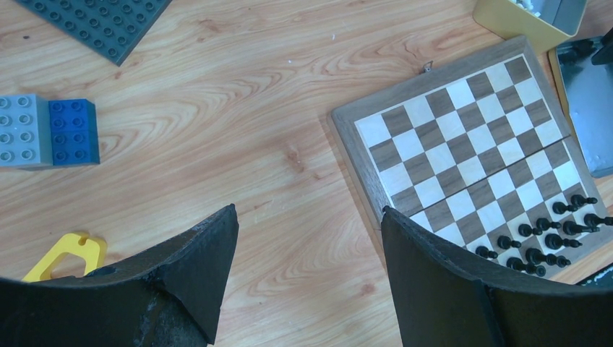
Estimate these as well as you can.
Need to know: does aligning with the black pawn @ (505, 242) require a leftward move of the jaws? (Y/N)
N
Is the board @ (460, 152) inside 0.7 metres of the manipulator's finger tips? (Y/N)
Y
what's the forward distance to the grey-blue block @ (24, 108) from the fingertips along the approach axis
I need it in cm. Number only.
14.2
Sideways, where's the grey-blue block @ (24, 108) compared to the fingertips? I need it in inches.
left: 10.2
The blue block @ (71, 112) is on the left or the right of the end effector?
left
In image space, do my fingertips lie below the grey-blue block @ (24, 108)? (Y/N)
Y
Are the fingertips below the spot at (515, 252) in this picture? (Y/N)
N
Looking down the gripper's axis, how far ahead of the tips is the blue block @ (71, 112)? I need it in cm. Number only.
15.7
